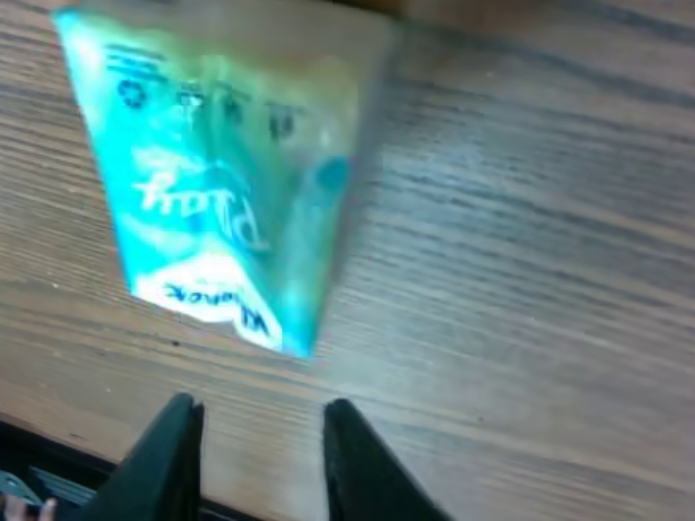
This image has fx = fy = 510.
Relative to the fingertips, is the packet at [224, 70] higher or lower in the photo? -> higher
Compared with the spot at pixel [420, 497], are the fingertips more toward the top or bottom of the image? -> top
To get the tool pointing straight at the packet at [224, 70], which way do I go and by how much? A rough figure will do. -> left 1 cm and up 6 cm
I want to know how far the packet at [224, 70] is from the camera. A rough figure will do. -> 7 cm
